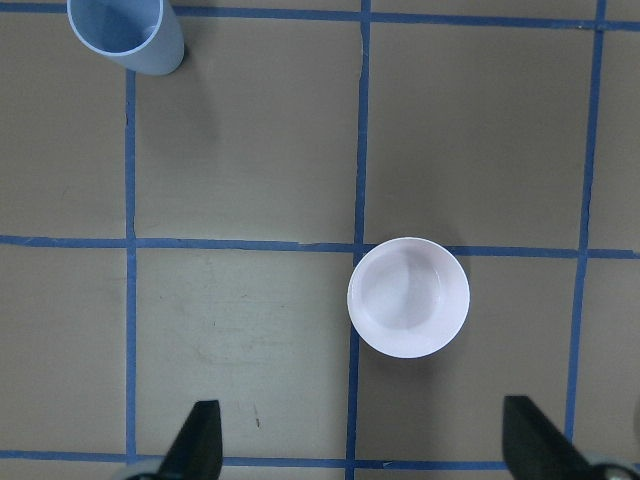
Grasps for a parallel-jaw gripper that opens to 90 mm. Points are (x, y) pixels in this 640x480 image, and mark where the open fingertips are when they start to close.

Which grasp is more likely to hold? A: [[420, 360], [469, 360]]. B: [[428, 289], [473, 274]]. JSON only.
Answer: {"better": "B", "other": "finger_hits_object"}

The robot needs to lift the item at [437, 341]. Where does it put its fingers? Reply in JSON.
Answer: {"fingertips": [[427, 310], [468, 313]]}

